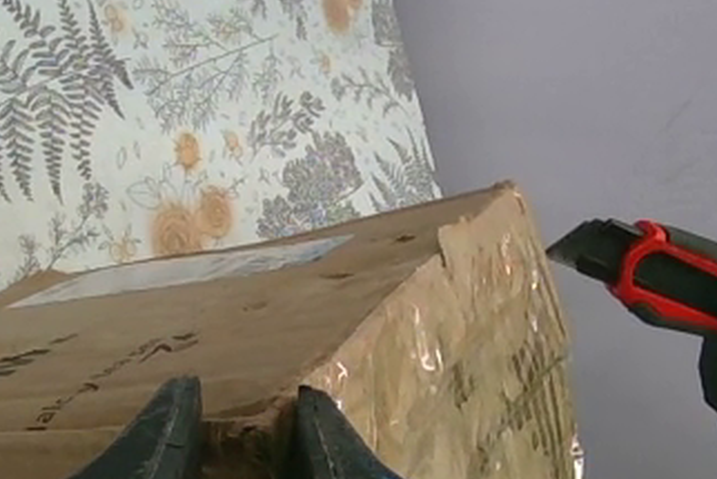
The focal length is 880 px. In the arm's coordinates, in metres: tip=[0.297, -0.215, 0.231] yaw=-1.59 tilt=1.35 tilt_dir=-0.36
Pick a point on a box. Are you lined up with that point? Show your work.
Box: at (419, 313)
Where the gripper would land if lowered vertically: (90, 421)
Error right in the image ~ 0.051 m
Error up in the image ~ 0.026 m
Image right, in the arm's axes = (cos(yaw), sin(yaw)) = (cos(-1.59), sin(-1.59)) = (-0.019, -1.000)
Image up, in the arm's axes = (-sin(yaw), cos(yaw)) = (1.000, -0.019)
Move = error right * image right + error up * image up = 0.051 * (-0.019, -1.000) + 0.026 * (1.000, -0.019) = (0.025, -0.051) m
Target = tip + move = (0.297, -0.215) + (0.025, -0.051) = (0.322, -0.266) m
Distance to move = sqrt(0.025**2 + (-0.051)**2) = 0.057 m
Lined up (within 0.02 m)? 0.057 >= 0.02, so no
